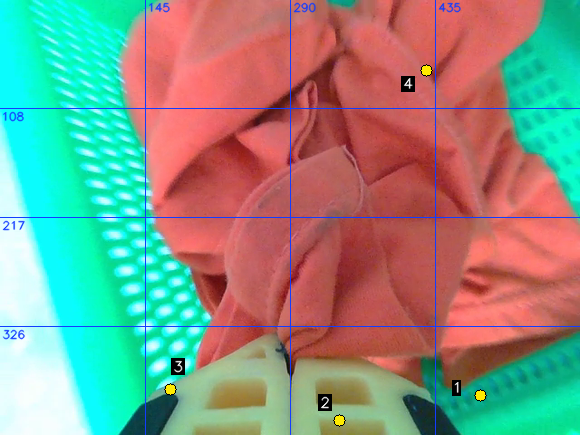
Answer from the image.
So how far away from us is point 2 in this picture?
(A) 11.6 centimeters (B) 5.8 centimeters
B
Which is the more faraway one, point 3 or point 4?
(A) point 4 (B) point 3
A
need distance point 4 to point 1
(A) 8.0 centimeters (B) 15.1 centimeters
B
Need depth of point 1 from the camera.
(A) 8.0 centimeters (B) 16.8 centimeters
B
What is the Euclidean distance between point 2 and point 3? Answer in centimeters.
3.2 centimeters
